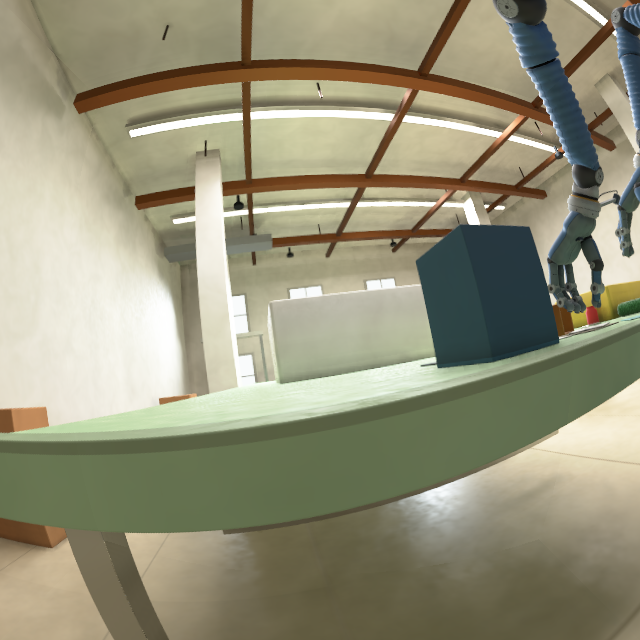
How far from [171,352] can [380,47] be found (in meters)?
6.72

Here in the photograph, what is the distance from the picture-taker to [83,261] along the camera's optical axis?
9.971 feet

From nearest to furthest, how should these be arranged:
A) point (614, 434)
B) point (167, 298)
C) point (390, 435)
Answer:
point (390, 435) < point (614, 434) < point (167, 298)

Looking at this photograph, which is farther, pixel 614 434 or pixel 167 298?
pixel 167 298

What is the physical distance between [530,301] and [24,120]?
11.938 ft

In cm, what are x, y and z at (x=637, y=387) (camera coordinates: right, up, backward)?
(315.0, -67.0, -206.3)

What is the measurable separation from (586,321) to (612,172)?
6584 millimetres

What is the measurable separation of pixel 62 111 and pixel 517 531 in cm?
494.9

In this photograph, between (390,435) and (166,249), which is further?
(166,249)

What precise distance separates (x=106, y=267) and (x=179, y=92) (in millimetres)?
2463

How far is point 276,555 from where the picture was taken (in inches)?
47.23

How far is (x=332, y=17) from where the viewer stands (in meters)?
2.34

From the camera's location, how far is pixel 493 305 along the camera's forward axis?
46.7cm

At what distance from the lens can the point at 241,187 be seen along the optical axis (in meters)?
4.71

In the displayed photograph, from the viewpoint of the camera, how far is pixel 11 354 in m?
1.68

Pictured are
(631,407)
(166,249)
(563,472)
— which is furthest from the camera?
(166,249)

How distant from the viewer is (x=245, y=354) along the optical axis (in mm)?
8226

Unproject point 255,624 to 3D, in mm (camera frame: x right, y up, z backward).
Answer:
(-211, -997, -714)

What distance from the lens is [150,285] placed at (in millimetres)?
5620

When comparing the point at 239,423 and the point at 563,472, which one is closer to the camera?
the point at 239,423

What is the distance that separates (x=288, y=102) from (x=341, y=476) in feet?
14.84

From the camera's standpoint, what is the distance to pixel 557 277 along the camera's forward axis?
0.66m

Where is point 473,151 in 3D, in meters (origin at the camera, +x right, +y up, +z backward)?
(2.881, 3.162, -5.048)
